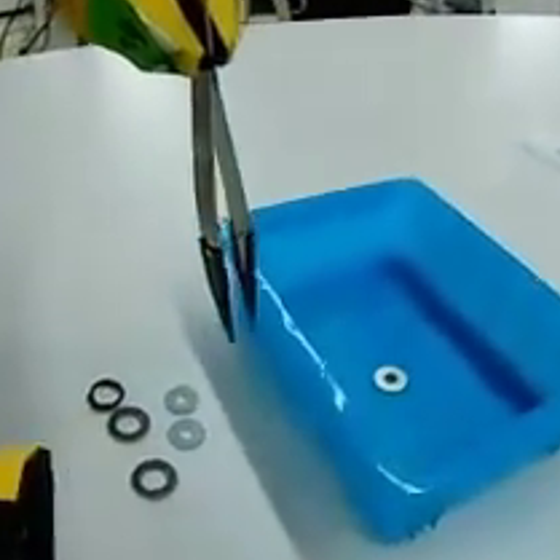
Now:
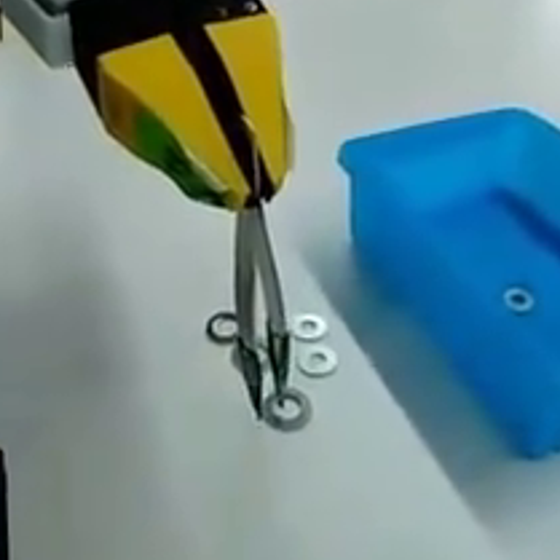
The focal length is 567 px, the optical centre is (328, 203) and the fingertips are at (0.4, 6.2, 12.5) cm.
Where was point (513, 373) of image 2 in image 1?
[360, 465]
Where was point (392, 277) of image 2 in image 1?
[268, 351]
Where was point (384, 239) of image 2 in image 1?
[264, 311]
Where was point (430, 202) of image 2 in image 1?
[314, 274]
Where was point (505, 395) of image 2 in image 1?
[359, 481]
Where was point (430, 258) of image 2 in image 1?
[303, 335]
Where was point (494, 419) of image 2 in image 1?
[351, 503]
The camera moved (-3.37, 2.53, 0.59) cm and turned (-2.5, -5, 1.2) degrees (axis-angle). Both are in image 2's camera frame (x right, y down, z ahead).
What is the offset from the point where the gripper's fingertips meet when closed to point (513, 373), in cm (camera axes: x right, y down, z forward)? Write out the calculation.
Same point in image 1: (360, 465)
Lens distortion: too large to triangulate
Depth: about 17.9 cm
Right of the camera: about 6.3 cm
Down from the camera: about 5.8 cm
Offset = (right, down, depth) - fingertips = (6.3, 5.8, 17.9) - (0.4, 6.2, 12.5) = (5.9, -0.4, 5.4) cm
Would the fingertips close on that exact spot? no
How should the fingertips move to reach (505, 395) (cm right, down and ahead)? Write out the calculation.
Same point in image 1: (359, 481)
Lens distortion: too large to triangulate
Depth: about 18.7 cm
Right of the camera: about 6.3 cm
Down from the camera: about 6.8 cm
Offset = (right, down, depth) - fingertips = (6.3, 6.8, 18.7) - (0.4, 6.2, 12.5) = (5.9, 0.6, 6.2) cm
Would the fingertips close on that exact spot? no
